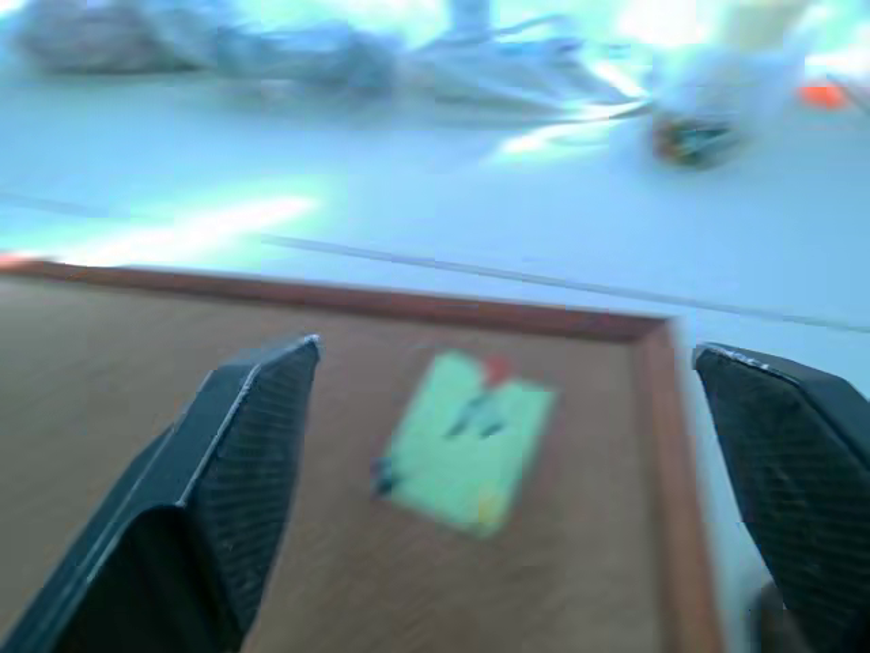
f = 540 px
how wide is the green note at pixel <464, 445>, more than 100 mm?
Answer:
No
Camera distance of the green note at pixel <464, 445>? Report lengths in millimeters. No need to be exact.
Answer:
Around 217 mm
